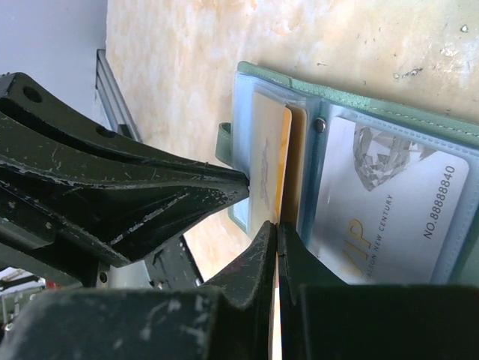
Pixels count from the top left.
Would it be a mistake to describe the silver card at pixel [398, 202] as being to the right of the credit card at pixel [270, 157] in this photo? No
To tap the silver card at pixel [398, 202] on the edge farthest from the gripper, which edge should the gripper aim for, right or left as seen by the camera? Right
